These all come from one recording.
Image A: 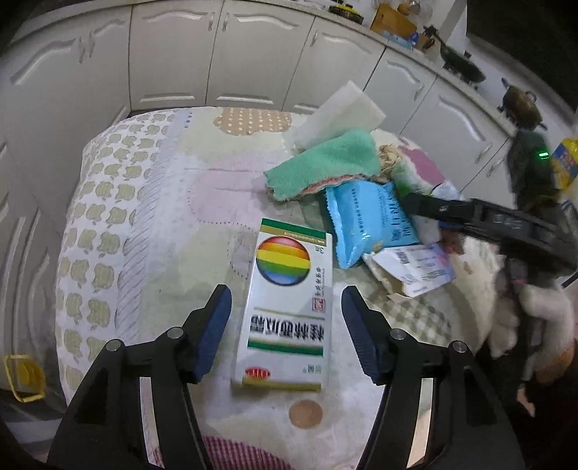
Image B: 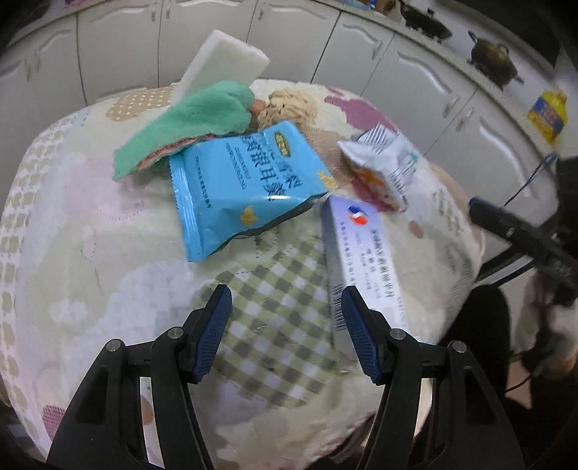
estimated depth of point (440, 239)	0.219m.
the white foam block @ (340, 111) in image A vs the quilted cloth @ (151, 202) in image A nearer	The quilted cloth.
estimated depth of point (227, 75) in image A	0.943m.
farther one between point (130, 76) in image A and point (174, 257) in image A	Point (130, 76) in image A.
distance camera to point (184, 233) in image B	0.122m.
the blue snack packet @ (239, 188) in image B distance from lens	0.127m.
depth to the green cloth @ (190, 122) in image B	0.131m.
